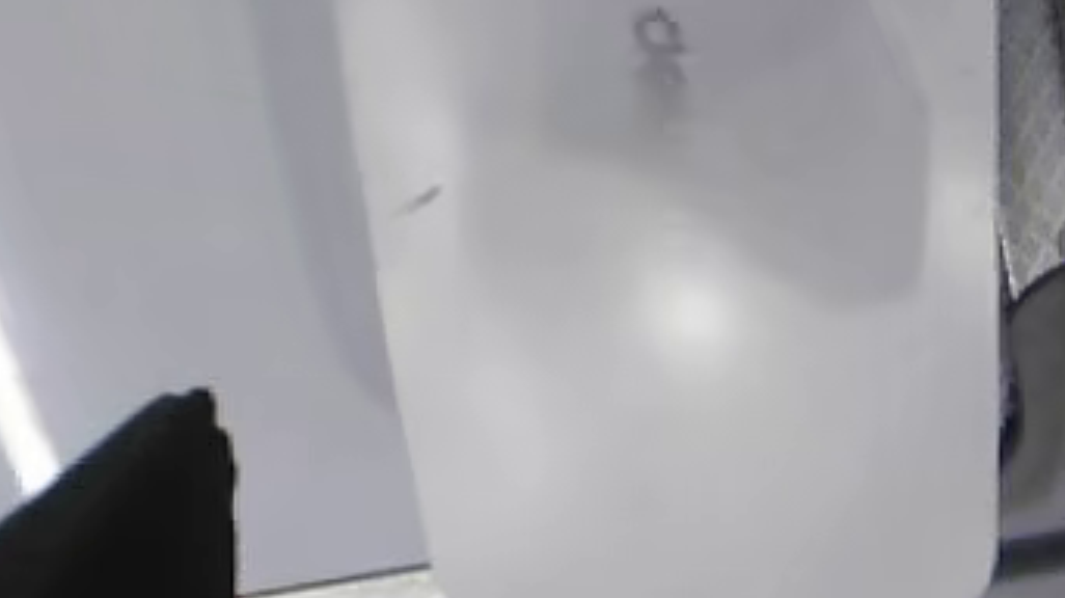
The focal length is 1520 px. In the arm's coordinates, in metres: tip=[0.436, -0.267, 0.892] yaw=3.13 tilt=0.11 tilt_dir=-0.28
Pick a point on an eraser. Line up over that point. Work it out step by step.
Eraser: at (658, 35)
Going straight down, the gripper lands at: (674, 308)
Error right in the image ~ -0.002 m
Error up in the image ~ 0.027 m
Image right, in the arm's axes = (cos(yaw), sin(yaw)) = (cos(3.13), sin(3.13)) = (-1.000, 0.012)
Image up, in the arm's axes = (-sin(yaw), cos(yaw)) = (-0.012, -1.000)
Move = error right * image right + error up * image up = -0.002 * (-1.000, 0.012) + 0.027 * (-0.012, -1.000) = (0.002, -0.027) m
Target = tip + move = (0.436, -0.267) + (0.002, -0.027) = (0.438, -0.294) m
Distance to move = sqrt(0.002**2 + (-0.027)**2) = 0.027 m
Lined up before moving (within 0.02 m)? 0.027 >= 0.02, so no
